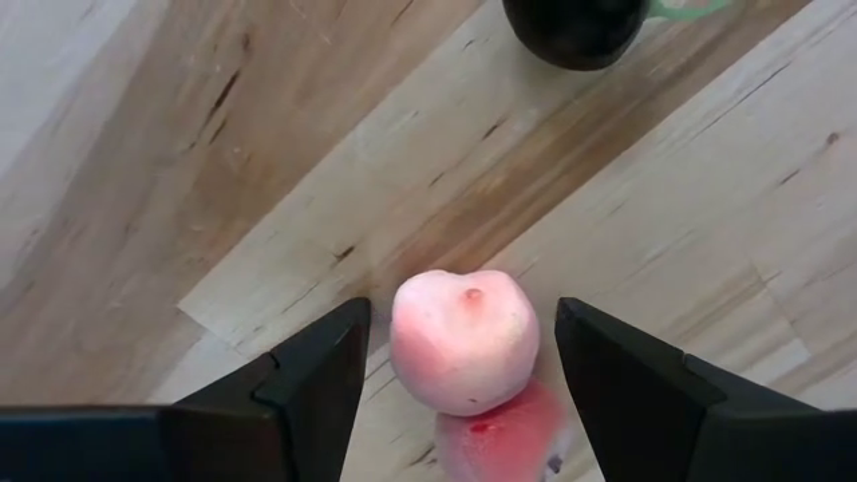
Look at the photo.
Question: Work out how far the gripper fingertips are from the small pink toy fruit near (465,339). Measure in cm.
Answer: around 2.7 centimeters

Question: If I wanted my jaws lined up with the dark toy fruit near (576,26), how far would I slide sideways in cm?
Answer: 1.4 centimeters right

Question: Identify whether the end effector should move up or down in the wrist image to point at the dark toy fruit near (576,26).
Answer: up

